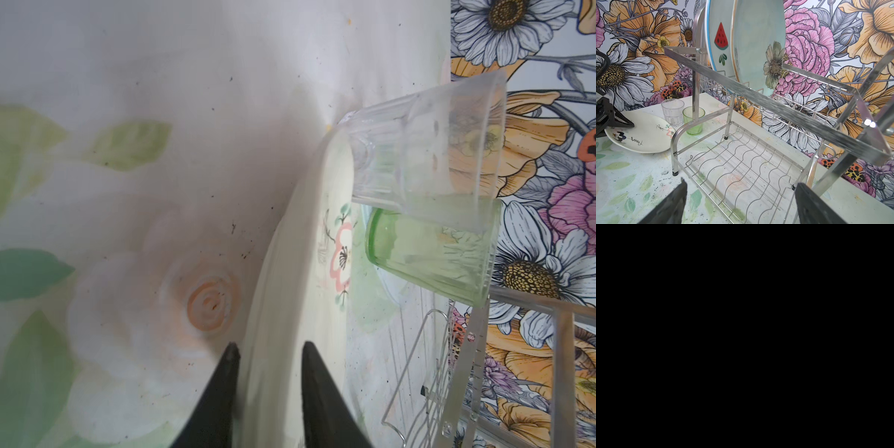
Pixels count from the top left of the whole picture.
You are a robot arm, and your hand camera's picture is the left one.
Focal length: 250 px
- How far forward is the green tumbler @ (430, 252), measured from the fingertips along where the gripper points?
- 10.2 centimeters
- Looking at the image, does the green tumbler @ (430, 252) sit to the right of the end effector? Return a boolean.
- true
